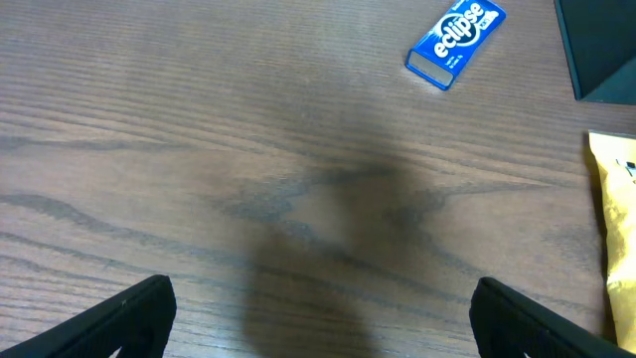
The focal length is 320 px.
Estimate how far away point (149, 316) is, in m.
0.085
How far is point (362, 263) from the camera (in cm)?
19.6
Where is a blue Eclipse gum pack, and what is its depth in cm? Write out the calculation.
Location: (438, 58)
Endpoints: (436, 23), (473, 53)
Size in pixels = √((473 - 436)² + (53 - 23)²) = 48 px
Physical size ≈ 3.4 cm
Depth = focal length × physical size / size in pixels = 320 × 3.4 / 48 = 22.7 cm
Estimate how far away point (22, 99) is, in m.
0.238
